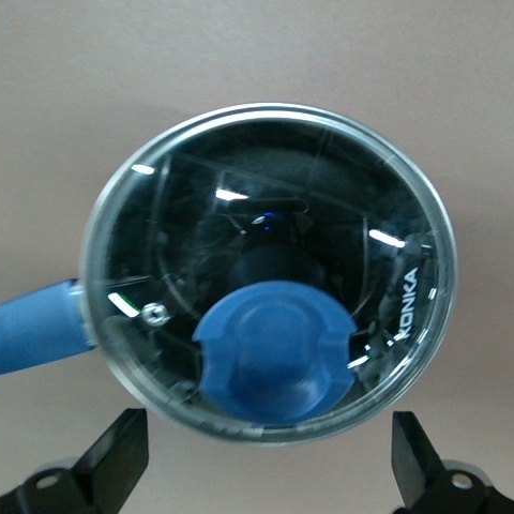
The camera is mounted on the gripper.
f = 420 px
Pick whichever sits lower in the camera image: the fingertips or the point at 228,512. the point at 228,512
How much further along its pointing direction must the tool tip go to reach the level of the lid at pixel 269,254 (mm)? about 27 mm
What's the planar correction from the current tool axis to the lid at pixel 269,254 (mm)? left 2 mm, up 63 mm
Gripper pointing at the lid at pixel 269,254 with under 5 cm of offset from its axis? no
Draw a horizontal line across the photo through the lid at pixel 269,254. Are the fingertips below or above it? below
